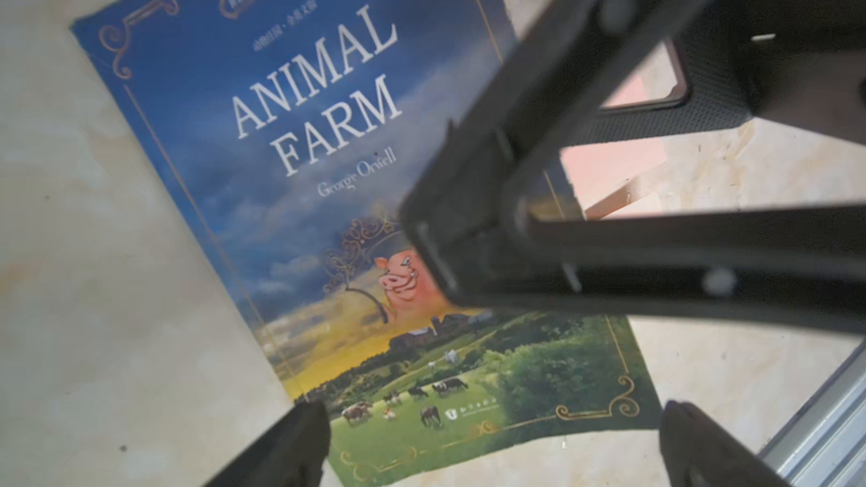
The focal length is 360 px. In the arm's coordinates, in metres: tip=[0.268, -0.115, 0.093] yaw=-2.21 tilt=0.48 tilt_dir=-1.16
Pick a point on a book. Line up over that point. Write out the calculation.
Book: at (314, 118)
Where the gripper would land: (438, 304)
Gap right in the image ≈ -0.047 m
Gap up in the image ≈ 0.077 m
Image right, in the arm's axes = (cos(yaw), sin(yaw)) = (cos(-2.21), sin(-2.21)) = (-0.597, -0.803)
Image up, in the arm's axes = (-sin(yaw), cos(yaw)) = (0.803, -0.597)
Move = gap right × image right + gap up × image up = -0.047 × (-0.597, -0.803) + 0.077 × (0.803, -0.597) = (0.090, -0.008) m
Goal = tip + move = (0.268, -0.115) + (0.090, -0.008) = (0.358, -0.123) m
Distance to move = √(0.090² + (-0.008)²) = 0.090 m
Already lined up (within 0.02 m)? 0.090 ≥ 0.02, so no
